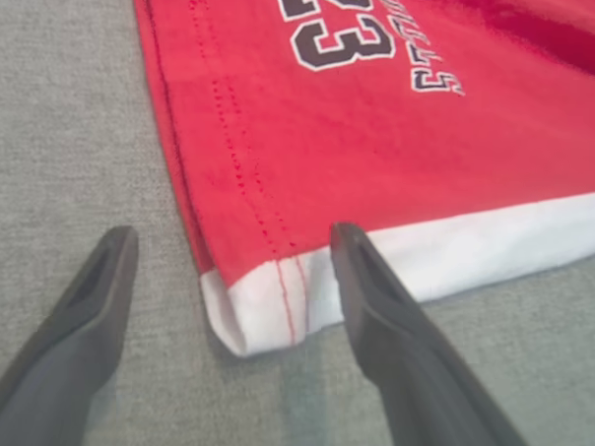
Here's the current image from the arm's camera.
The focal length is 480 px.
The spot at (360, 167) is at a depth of 133 millimetres.
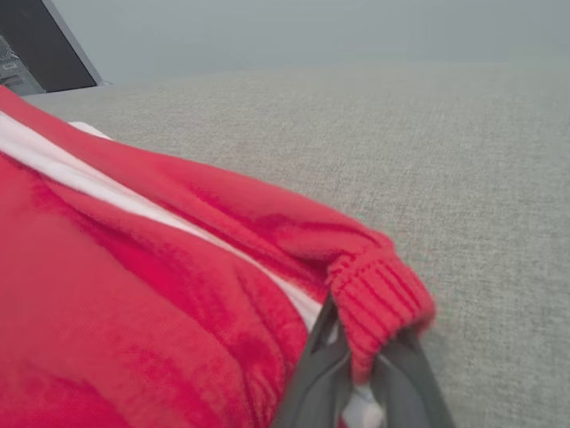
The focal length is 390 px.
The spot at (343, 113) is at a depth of 211 millimetres.
